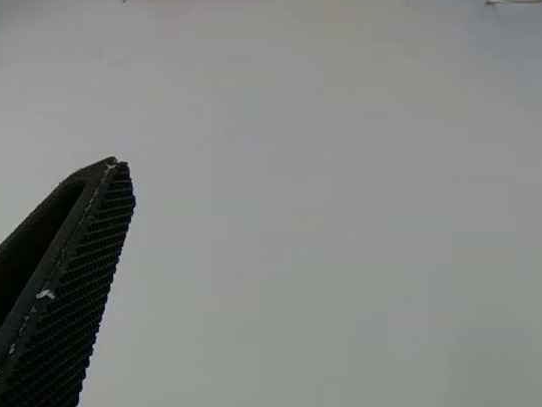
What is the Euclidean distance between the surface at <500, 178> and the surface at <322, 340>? About 13.9cm, straight-line.
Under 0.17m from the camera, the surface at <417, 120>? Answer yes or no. no
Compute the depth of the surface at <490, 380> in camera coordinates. I'd say 24.1cm.
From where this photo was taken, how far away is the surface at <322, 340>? About 26.3cm from the camera.
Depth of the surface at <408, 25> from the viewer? About 47.8cm.
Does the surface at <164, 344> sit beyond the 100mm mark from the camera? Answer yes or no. yes
